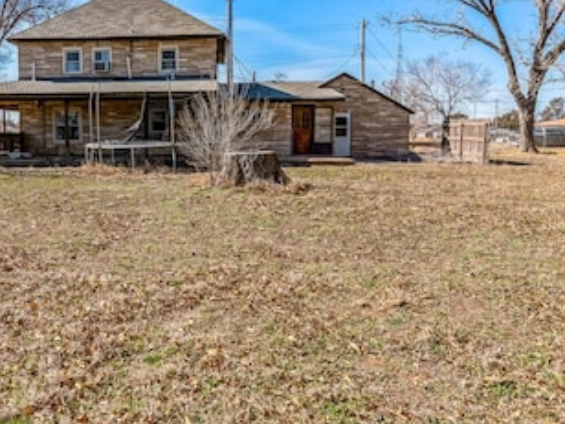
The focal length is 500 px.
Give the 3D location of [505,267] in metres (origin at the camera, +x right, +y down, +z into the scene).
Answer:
(2.31, 0.56, 6.14)

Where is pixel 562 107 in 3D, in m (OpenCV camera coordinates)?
(37.99, -15.22, 80.02)

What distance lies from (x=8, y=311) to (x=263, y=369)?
7.31ft

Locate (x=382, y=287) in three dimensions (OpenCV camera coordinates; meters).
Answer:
(0.88, 0.70, 5.17)

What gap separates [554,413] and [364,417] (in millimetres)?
1035

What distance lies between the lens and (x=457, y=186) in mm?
13164

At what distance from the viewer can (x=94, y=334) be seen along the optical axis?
3.60m

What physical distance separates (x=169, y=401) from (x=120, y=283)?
7.06ft

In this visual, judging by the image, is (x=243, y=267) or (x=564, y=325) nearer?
(x=564, y=325)

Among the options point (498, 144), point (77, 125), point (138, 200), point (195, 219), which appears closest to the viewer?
point (195, 219)

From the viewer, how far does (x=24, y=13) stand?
2819cm

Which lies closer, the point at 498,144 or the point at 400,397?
the point at 400,397

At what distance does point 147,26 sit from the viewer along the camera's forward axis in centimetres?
1944

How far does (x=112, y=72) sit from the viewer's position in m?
19.2

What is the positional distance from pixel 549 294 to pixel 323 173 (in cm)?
1016

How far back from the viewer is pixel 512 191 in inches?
489

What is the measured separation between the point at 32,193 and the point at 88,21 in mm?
12536

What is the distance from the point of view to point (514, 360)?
3.79 m

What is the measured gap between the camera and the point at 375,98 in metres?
22.2

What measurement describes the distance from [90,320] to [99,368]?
2.66ft

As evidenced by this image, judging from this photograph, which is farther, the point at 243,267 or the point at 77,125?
the point at 77,125

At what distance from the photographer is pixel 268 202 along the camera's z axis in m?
9.51

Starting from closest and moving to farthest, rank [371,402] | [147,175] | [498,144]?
1. [371,402]
2. [147,175]
3. [498,144]
